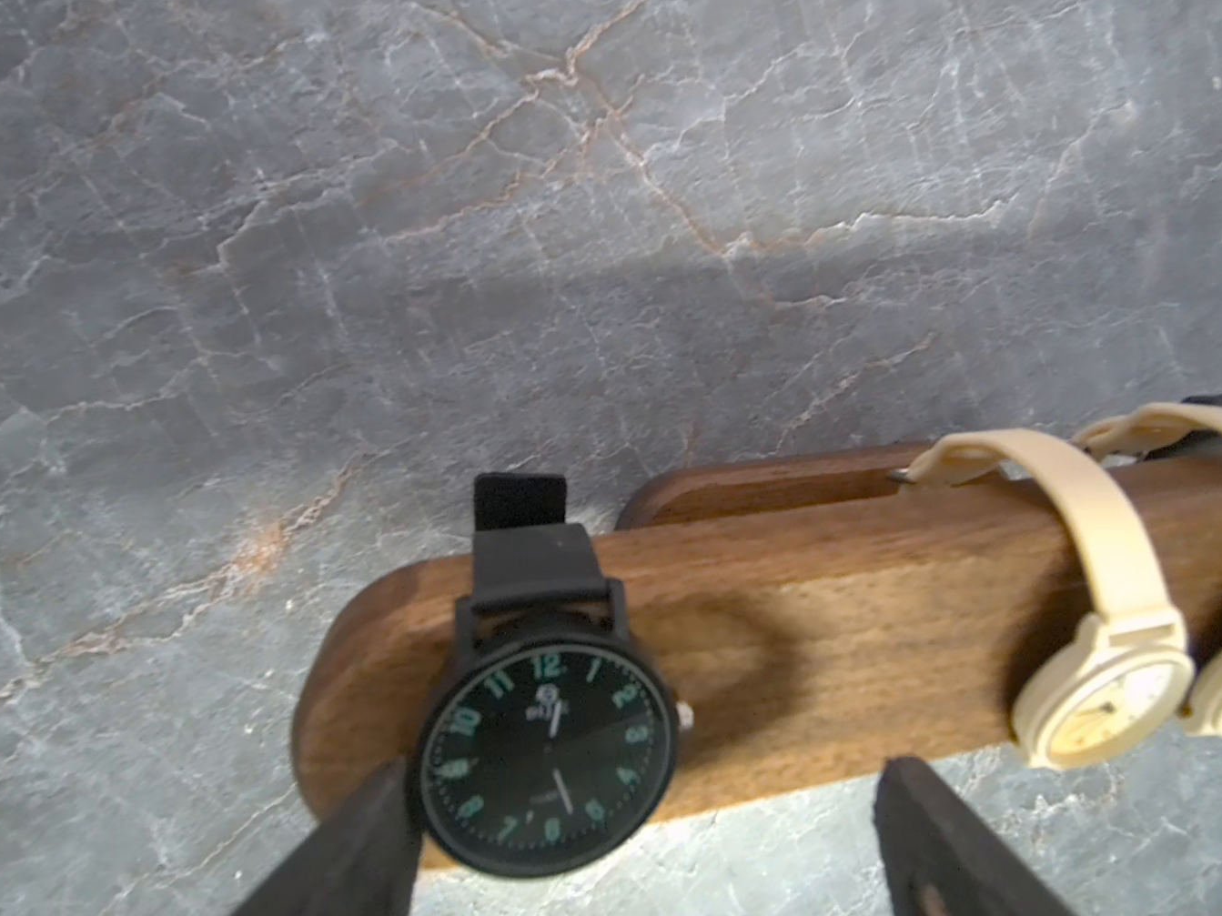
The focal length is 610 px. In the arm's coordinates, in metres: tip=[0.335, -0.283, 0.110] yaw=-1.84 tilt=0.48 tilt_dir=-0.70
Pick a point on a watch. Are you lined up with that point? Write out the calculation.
Watch: at (548, 739)
Spot straight below the gripper: (637, 796)
Error right in the image ≈ -0.014 m
Error up in the image ≈ 0.013 m
Image right, in the arm's axes = (cos(yaw), sin(yaw)) = (cos(-1.84), sin(-1.84)) = (-0.266, -0.964)
Image up, in the arm's axes = (-sin(yaw), cos(yaw)) = (0.964, -0.266)
Move = error right × image right + error up × image up = -0.014 × (-0.266, -0.964) + 0.013 × (0.964, -0.266) = (0.016, 0.010) m
Target = tip + move = (0.335, -0.283) + (0.016, 0.010) = (0.351, -0.273) m
Length of the move = √(0.016² + 0.010²) = 0.019 m
Lined up (within 0.02 m)? 0.019 < 0.02, so yes
